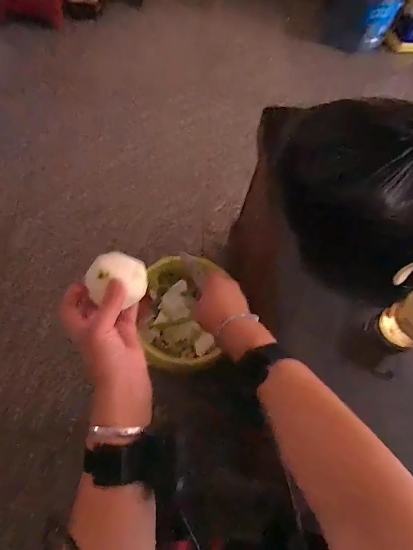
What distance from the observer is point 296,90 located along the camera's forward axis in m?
1.807

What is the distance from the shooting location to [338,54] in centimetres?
171.8

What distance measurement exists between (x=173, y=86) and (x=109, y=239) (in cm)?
100.9

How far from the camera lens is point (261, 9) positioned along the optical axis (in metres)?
1.711

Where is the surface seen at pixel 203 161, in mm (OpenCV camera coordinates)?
(-18, -393, 1239)

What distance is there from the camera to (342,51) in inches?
67.16

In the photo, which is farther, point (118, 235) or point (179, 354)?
point (118, 235)

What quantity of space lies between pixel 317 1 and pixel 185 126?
3.144 feet

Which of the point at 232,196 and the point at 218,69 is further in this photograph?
the point at 218,69

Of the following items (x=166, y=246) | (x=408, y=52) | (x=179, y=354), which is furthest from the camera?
(x=408, y=52)

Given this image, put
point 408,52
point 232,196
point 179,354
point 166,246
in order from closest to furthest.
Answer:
point 179,354 → point 166,246 → point 232,196 → point 408,52

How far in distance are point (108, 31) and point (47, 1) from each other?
257 mm

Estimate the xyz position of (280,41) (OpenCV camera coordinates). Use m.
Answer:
(0.339, -1.103, 1.750)

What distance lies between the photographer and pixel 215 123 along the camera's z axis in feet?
4.471

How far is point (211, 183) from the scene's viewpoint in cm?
121.5

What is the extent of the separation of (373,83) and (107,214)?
4.698 ft

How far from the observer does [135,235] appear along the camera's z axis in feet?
3.575

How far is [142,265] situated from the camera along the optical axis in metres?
0.390

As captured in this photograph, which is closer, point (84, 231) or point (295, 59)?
point (84, 231)

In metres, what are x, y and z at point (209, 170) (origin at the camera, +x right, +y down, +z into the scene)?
(0.002, -0.360, 1.231)

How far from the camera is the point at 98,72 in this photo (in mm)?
1598

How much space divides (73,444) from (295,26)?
198.0 cm

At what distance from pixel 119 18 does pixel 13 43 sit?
0.467 meters
